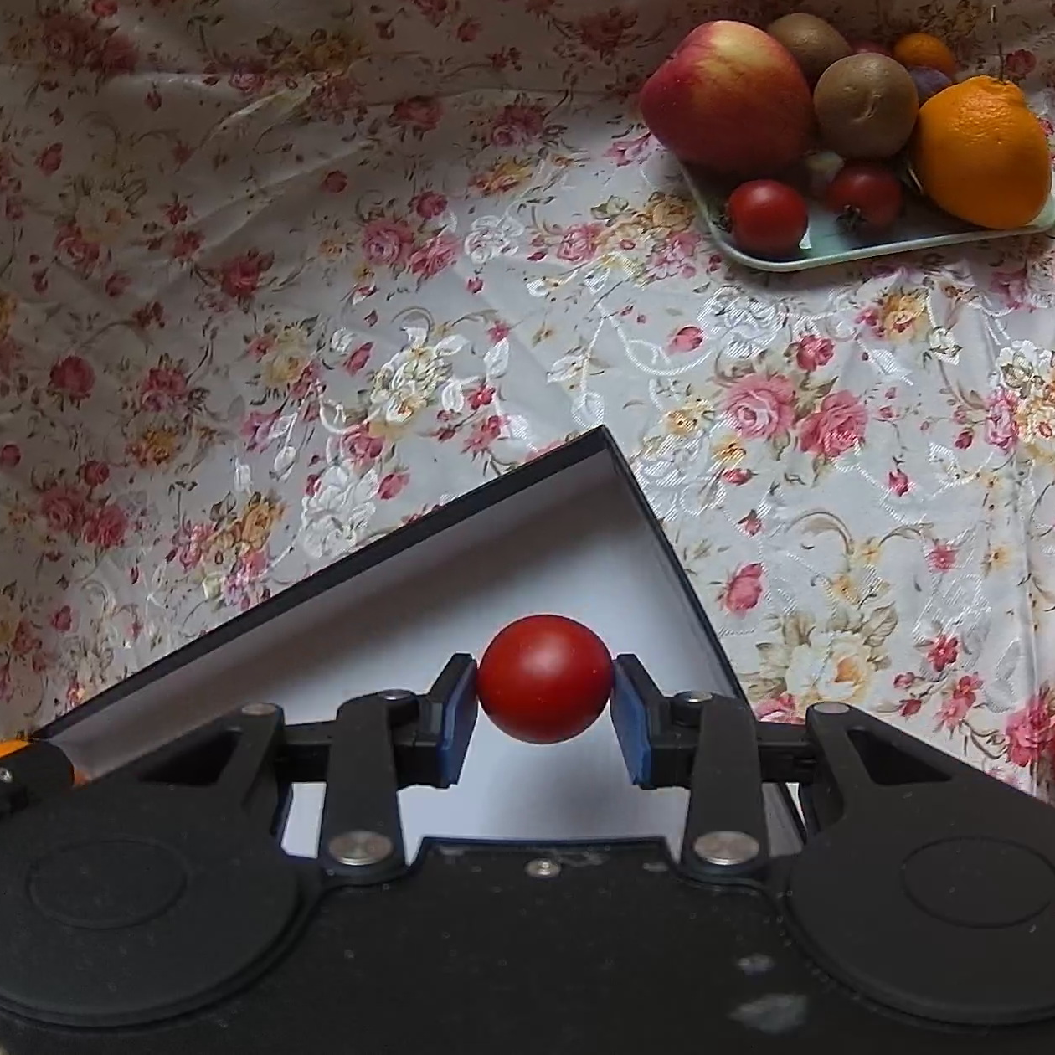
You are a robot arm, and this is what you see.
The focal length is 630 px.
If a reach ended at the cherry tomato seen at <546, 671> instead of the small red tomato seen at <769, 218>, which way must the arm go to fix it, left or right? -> right
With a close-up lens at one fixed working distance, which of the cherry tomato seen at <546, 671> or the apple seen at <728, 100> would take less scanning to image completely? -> the cherry tomato
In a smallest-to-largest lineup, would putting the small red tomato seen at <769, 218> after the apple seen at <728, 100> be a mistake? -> yes
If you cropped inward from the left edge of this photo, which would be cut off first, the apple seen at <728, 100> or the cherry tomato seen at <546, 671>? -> the cherry tomato
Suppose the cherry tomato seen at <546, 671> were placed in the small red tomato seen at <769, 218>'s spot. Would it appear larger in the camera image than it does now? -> no
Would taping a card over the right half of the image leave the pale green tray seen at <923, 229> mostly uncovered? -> no
